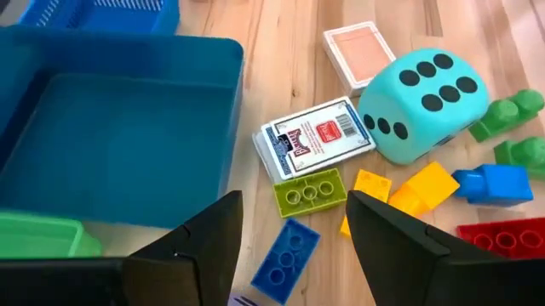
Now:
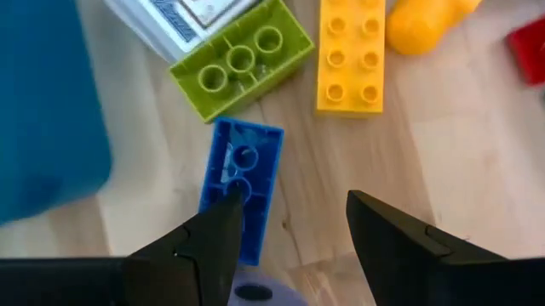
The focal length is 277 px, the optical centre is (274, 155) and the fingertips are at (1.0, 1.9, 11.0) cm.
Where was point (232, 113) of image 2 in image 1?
[295, 217]
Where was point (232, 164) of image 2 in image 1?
[287, 244]
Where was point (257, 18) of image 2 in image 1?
[323, 176]
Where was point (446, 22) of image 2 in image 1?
[418, 211]
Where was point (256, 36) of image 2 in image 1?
[320, 184]
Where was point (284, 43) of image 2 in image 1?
[333, 192]
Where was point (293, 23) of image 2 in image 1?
[340, 184]
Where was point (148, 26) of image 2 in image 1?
[269, 160]
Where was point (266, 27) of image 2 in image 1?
[327, 182]
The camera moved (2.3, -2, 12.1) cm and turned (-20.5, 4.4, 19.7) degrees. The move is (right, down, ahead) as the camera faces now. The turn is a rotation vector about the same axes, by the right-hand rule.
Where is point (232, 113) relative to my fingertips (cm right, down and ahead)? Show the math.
Match in image 1: (295, 217)
Lens distortion: small
Corrected for the turn = (295, 217) rotated by (20.5, -4.4, -19.7) degrees = (276, 112)
Parallax in x = 276 − 232 = 44 px
Pixels from centre = 276 − 274 = 2 px
Depth = (focal length × move right − pixels from centre × move ahead) ÷ parallax = (277 × 2.3 − 2 × 12.1) ÷ 44 = (637.1 − 24.2) ÷ 44 = 612.9 ÷ 44 = 13.9 cm
Right of the camera = (x − centre x) × depth ÷ focal length = (232 − 274) × 13.9 ÷ 277 = -2.1 cm
Down from the camera = (y − centre y) × depth ÷ focal length = (113 − 155) × 13.9 ÷ 277 = -2.1 cm
From the fingertips = (right, down, depth) − fingertips = (-2.1, -2.1, 13.9) − (1.0, 1.9, 11.0) = (-3.1, -4.0, 2.9) cm
Is that point where the fingertips would close? no
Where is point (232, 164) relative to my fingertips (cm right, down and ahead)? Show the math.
Match in image 1: (287, 244)
Lens distortion: small
Corrected for the turn = (287, 244) rotated by (20.5, -4.4, -19.7) degrees = (277, 138)
Parallax in x = 277 − 232 = 45 px
Pixels from centre = 277 − 274 = 3 px
Depth = (focal length × move right − pixels from centre × move ahead) ÷ parallax = (277 × 2.3 − 3 × 12.1) ÷ 45 = (637.1 − 36.3) ÷ 45 = 600.8 ÷ 45 = 13.4 cm
Right of the camera = (x − centre x) × depth ÷ focal length = (232 − 274) × 13.4 ÷ 277 = -2.0 cm
Down from the camera = (y − centre y) × depth ÷ focal length = (164 − 155) × 13.4 ÷ 277 = 0.4 cm
From the fingertips = (right, down, depth) − fingertips = (-2.0, 0.4, 13.4) − (1.0, 1.9, 11.0) = (-3.0, -1.5, 2.4) cm
Is that point where the fingertips would close? no
